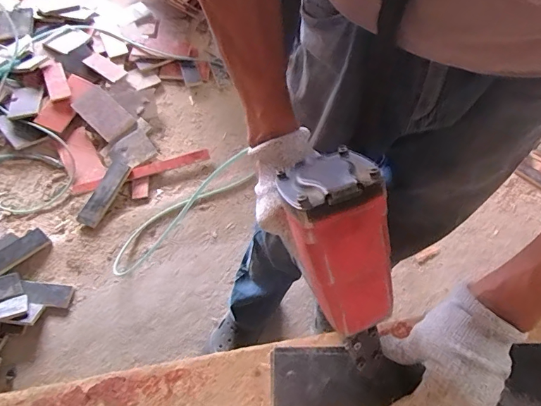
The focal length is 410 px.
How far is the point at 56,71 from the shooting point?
1.615 m

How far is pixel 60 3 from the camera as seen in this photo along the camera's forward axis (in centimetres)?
190.0

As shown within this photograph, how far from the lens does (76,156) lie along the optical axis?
1.453 metres

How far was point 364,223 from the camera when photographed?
312 millimetres

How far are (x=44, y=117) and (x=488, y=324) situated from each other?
1.580 meters

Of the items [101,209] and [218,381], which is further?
[101,209]

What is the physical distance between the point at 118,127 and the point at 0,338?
0.751 m

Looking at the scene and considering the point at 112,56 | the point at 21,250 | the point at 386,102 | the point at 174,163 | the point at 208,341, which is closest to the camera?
the point at 386,102

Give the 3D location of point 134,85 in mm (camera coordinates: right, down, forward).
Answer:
(-514, -446, 1606)

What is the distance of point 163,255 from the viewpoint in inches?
49.91

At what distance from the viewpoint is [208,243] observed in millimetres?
1279

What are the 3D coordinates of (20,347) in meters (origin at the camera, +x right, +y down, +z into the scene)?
(-0.656, 0.379, 1.115)

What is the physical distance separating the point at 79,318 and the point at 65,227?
0.308m

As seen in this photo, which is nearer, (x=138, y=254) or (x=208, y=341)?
(x=208, y=341)

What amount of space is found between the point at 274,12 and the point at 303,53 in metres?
0.137

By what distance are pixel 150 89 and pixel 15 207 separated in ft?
2.038

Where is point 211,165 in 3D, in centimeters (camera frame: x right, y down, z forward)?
(-20.3, -12.8, 144.9)

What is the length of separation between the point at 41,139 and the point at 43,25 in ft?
1.914

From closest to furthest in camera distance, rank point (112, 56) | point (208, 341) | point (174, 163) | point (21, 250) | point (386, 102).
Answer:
point (386, 102), point (208, 341), point (21, 250), point (174, 163), point (112, 56)

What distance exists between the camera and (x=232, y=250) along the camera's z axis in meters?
1.264

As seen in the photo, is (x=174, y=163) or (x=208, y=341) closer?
(x=208, y=341)

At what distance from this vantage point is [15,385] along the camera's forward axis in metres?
1.076

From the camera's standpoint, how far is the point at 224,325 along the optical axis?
109.3 cm
